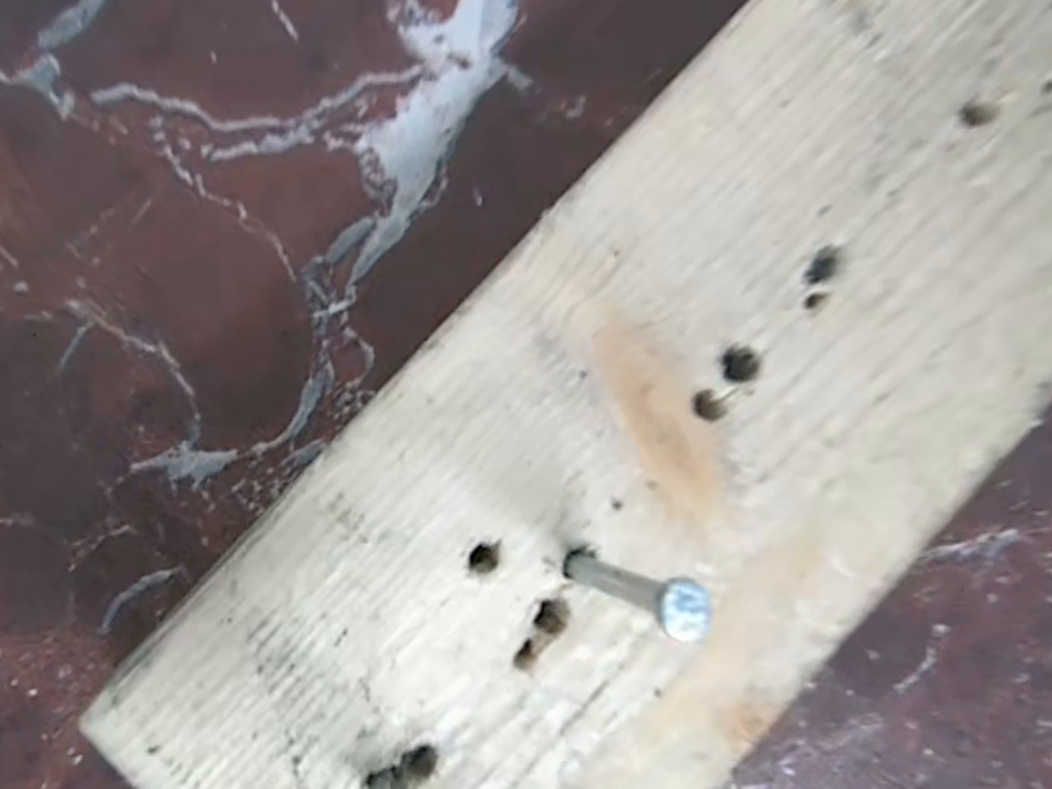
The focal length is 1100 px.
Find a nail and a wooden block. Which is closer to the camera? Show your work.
Nail: at (677, 601), depth ≈ 13.2 cm
Wooden block: at (938, 120), depth ≈ 18.2 cm
Comparison: 13.2 < 18.2
Closer: nail
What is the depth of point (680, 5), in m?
0.221
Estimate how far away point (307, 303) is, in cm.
21.3
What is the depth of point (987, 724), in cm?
22.0
